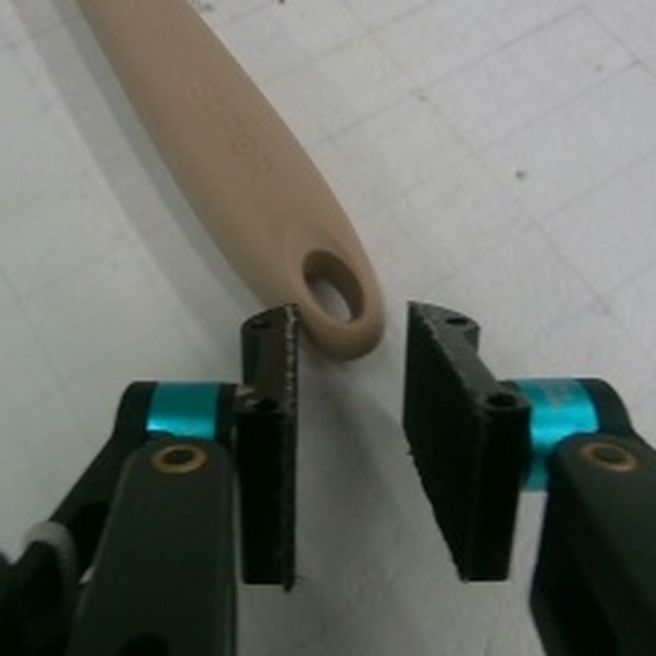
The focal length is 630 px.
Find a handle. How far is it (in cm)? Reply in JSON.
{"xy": [253, 184], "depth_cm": 10.1}
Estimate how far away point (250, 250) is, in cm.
9.9
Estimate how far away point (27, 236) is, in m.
0.123
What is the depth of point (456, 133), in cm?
13.2
